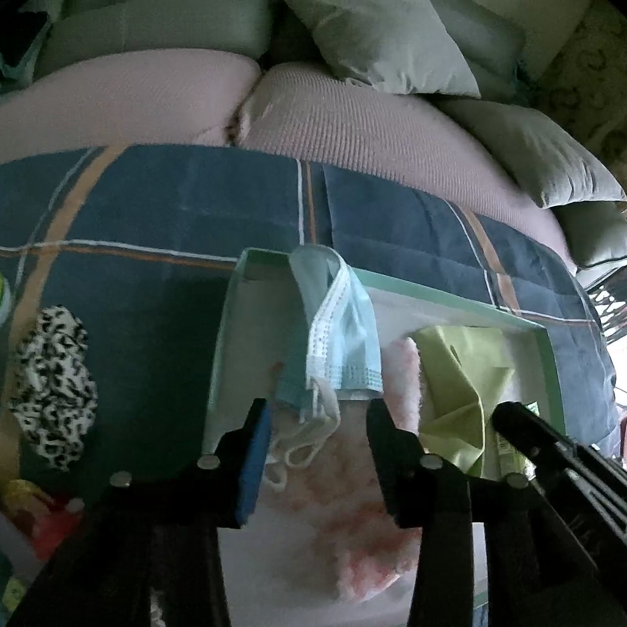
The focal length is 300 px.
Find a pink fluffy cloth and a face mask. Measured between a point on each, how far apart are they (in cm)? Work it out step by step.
Pink fluffy cloth: at (337, 493), depth ≈ 12.2 cm
Face mask: at (332, 362), depth ≈ 14.3 cm
Offset in the image plane ≈ 5.9 cm
Depth offset = 14.3 − 12.2 = 2.1 cm
Distance = √(offset in the image plane² + depth offset²) = √(5.9² + 2.1²) = 6.3 cm
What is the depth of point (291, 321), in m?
0.19
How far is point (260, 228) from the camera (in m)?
0.21
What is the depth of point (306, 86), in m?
0.39
